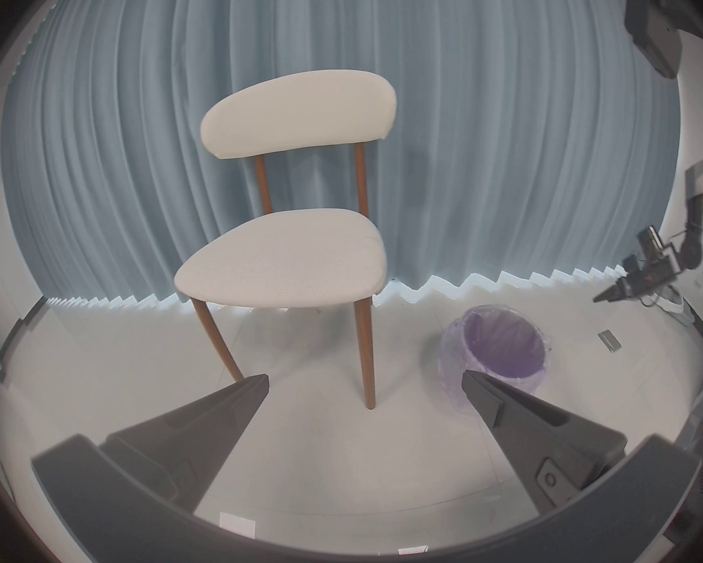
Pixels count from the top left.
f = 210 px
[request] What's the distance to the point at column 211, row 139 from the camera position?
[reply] Roughly 39.1 cm
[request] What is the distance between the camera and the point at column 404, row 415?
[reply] Roughly 54.5 cm
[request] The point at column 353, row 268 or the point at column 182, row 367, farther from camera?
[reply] The point at column 182, row 367
